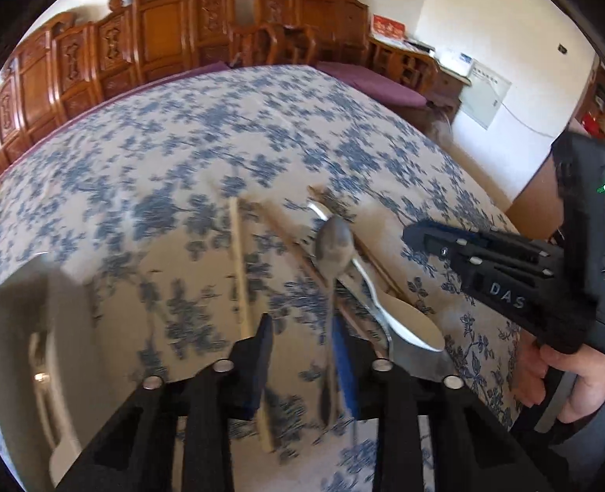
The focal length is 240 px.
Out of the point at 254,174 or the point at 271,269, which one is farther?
the point at 254,174

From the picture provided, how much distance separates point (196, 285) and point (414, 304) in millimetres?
164

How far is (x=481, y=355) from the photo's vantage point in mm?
147

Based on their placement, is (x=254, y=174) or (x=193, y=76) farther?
(x=193, y=76)

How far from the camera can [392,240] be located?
0.665ft

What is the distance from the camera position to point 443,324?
6.34 inches

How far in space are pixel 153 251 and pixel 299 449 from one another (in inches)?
6.96

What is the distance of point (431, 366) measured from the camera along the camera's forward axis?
141 millimetres

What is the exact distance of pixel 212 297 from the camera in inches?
6.04

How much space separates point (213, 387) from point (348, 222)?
0.570ft

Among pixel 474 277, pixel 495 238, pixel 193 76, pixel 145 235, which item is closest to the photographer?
pixel 474 277

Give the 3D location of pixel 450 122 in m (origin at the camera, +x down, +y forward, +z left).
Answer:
(-0.904, 1.322, -1.054)

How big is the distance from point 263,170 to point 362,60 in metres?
1.440

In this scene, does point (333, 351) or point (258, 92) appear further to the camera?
point (258, 92)

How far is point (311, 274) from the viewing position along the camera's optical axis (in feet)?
0.568

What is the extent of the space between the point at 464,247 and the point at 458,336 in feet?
0.277

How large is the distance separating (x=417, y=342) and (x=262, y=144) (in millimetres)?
253

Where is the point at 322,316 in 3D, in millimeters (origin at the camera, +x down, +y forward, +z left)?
(47, 156, -14)

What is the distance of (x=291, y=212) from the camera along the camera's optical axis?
0.206 m

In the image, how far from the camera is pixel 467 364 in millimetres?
142

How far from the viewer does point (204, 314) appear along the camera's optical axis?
146mm

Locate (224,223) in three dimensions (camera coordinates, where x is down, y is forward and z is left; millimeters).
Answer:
(-19, 190, 64)

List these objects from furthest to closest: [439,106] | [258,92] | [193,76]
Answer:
[439,106] → [193,76] → [258,92]
